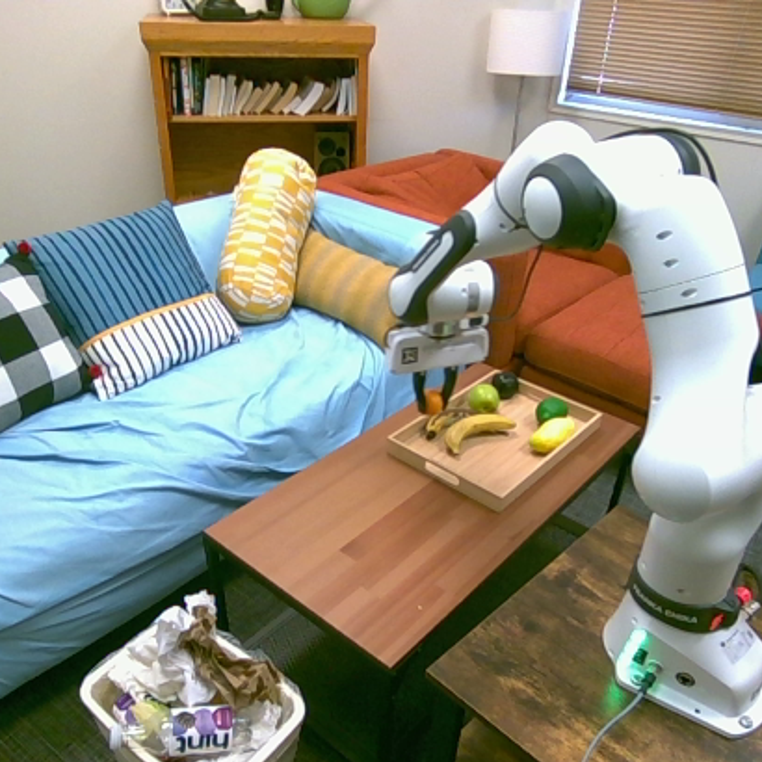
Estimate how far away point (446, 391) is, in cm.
142.2
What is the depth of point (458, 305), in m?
1.189
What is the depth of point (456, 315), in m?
1.202
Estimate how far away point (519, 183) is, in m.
0.939
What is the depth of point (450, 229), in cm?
105.1
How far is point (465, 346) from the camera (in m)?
1.375
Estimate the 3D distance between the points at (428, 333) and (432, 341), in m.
0.024
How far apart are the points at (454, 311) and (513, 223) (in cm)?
22.8
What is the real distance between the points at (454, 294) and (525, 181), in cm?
27.0
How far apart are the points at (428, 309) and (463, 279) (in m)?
0.078
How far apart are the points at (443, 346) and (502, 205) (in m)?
0.404
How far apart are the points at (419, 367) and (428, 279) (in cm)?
26.8
